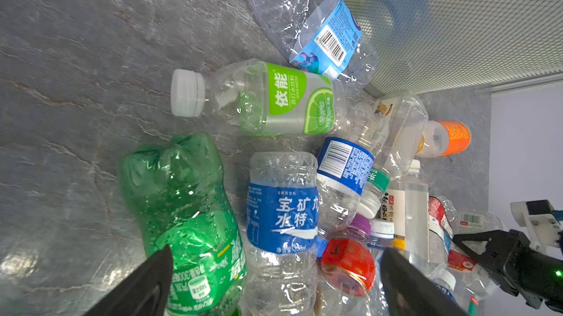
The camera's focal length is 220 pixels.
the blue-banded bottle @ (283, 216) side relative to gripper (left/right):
right
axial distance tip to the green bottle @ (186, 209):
4cm
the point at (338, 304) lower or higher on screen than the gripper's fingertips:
lower
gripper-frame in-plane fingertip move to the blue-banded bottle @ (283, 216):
right by 1cm / down by 4cm
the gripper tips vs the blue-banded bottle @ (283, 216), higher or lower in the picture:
lower
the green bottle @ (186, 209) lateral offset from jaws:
left by 5cm
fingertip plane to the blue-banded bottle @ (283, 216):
7cm
